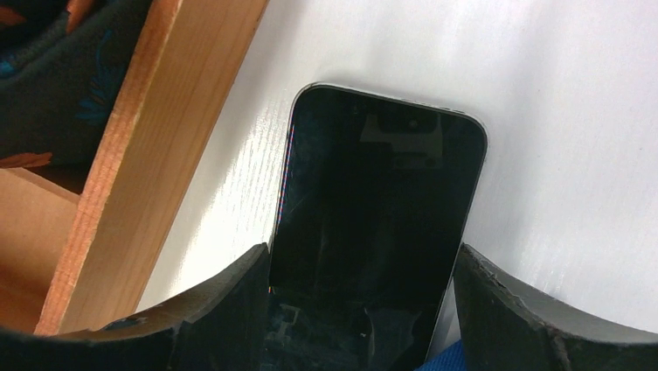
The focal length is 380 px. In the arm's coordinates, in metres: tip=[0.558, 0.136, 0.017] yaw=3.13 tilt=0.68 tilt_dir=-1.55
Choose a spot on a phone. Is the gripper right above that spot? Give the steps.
Phone: pixel (384, 155)
Where the gripper would land: (364, 252)
Offset right in the picture ≈ 0.008 m
Offset up in the picture ≈ 0.038 m
Picture right, in the arm's axes = (cos(yaw), sin(yaw)) = (cos(3.13), sin(3.13)) = (-1.000, 0.012)
Picture up, in the arm's axes = (-sin(yaw), cos(yaw)) = (-0.012, -1.000)
Move = offset right × picture right + offset up × picture up = 0.008 × (-1.000, 0.012) + 0.038 × (-0.012, -1.000) = (-0.008, -0.038) m
Goal = tip + move = (0.558, 0.136) + (-0.008, -0.038) = (0.550, 0.098) m
Distance to move = √((-0.008)² + (-0.038)²) = 0.039 m
Lined up (within 0.02 m)? 0.039 ≥ 0.02, so no
